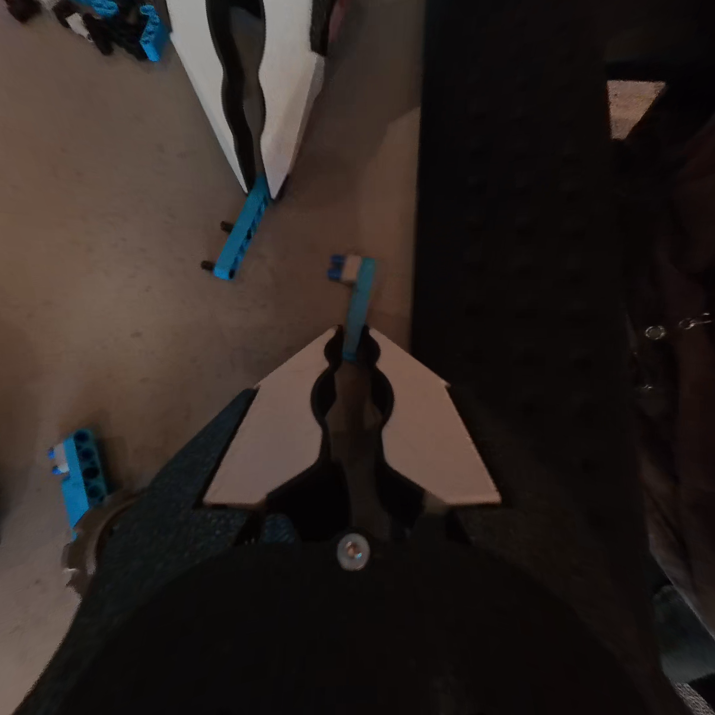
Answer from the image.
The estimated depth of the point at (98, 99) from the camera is 18.1 centimetres.
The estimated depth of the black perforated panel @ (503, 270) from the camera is 14.3 centimetres.
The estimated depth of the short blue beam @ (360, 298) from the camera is 15.5 centimetres.
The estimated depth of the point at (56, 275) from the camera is 15.9 centimetres.
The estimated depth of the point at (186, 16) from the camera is 12.2 centimetres.
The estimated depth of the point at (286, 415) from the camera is 8.4 centimetres.
